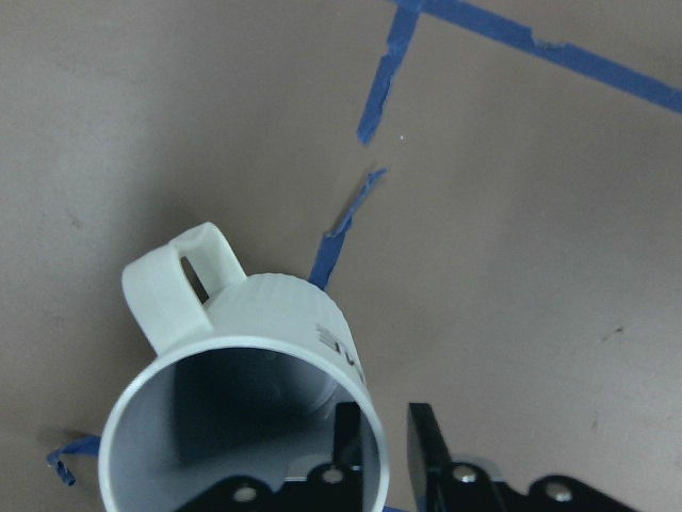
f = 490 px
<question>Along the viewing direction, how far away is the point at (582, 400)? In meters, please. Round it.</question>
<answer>0.29 m.</answer>
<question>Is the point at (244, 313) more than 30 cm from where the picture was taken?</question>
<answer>No.</answer>
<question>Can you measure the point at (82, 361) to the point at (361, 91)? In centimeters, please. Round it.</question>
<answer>20 cm.</answer>
